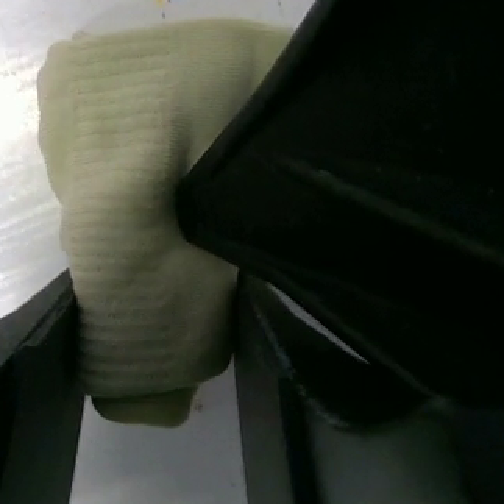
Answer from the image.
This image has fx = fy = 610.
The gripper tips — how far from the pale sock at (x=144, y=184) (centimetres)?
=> I estimate 3.7 cm.
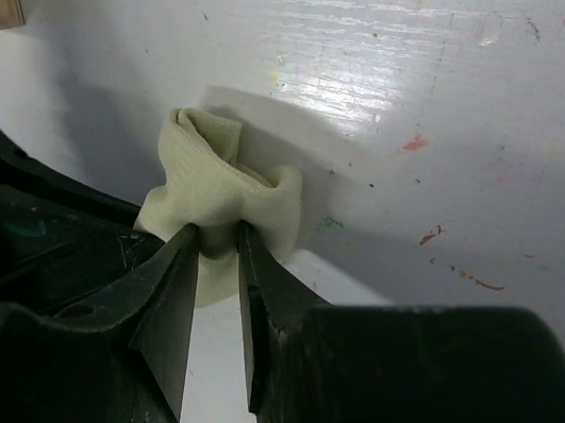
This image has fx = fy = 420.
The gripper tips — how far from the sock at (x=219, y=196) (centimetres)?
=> I estimate 2.1 cm.
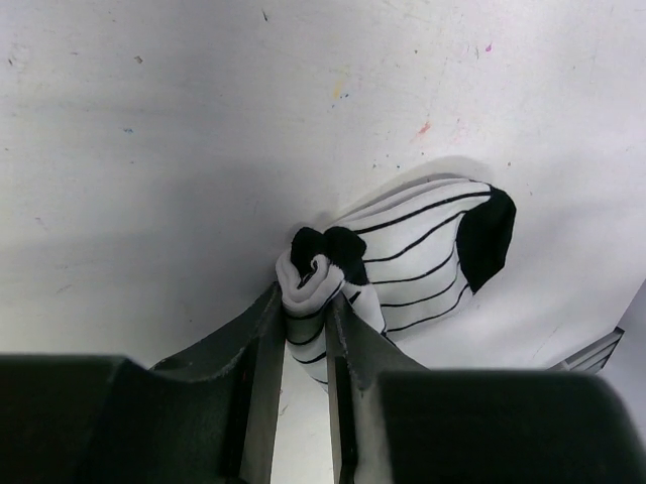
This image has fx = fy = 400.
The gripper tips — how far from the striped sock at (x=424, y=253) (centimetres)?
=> I estimate 5.8 cm.
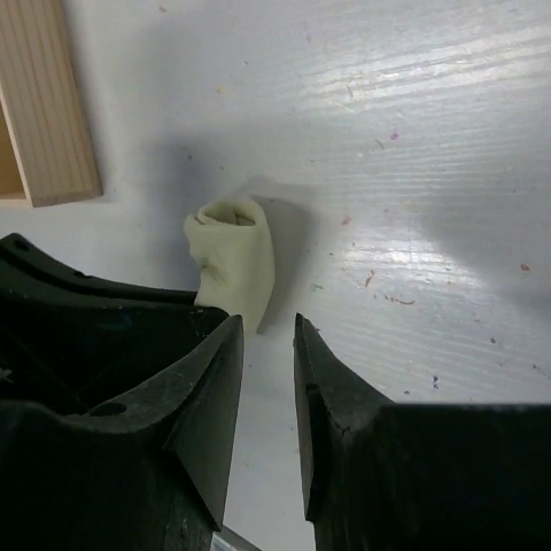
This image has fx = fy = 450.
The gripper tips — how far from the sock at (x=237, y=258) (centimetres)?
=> I estimate 6.5 cm.
